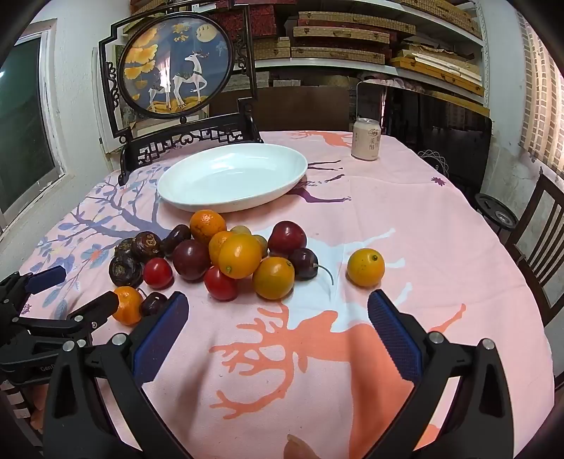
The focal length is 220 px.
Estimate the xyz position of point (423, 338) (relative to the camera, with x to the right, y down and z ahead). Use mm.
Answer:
(58, 43, 64)

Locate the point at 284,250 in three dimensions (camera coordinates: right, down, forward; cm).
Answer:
(0.5, 1.9, 21.1)

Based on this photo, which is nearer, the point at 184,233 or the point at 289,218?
the point at 184,233

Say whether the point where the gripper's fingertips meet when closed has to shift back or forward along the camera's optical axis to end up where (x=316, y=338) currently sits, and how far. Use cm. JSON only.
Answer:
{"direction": "forward", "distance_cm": 2.5}

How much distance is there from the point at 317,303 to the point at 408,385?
107 mm

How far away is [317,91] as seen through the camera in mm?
1007

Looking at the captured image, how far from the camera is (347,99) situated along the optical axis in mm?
992

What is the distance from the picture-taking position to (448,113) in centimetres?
132.0

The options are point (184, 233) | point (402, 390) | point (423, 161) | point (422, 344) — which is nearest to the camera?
point (422, 344)

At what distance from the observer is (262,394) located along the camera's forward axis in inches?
4.69

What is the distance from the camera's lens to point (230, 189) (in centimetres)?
34.8

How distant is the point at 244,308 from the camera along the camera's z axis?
18.0cm

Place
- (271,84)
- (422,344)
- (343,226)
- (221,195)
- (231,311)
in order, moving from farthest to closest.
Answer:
(271,84) > (221,195) > (343,226) > (231,311) > (422,344)

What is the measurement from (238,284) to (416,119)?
264.9 cm

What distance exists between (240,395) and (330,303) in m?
0.108

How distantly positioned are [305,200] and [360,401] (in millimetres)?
264

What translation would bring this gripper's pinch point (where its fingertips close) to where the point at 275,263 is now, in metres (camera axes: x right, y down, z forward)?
(-0.004, -0.009, 0.047)

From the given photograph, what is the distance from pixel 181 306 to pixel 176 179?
32.5cm

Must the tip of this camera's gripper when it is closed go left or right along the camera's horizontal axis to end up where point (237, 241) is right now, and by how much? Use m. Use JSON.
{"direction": "left", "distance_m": 0.034}

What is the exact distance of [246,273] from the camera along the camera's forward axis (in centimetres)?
16.6

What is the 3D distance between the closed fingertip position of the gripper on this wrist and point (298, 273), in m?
0.066

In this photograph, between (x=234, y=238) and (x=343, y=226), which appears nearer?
(x=234, y=238)

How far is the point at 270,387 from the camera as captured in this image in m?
0.124

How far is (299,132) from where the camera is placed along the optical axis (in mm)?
637

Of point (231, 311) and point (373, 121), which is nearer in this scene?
point (231, 311)

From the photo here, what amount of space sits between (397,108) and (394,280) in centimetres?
298.4

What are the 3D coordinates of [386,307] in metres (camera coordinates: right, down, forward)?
(0.051, 0.036, 0.090)
